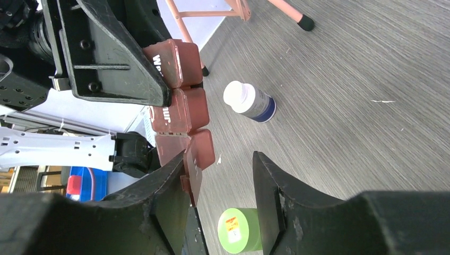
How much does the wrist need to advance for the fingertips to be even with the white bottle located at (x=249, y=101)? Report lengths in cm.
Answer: roughly 17.6 cm
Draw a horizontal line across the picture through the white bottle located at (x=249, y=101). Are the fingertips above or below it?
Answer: below
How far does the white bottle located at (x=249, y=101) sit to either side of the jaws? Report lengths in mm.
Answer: 38 mm to the right
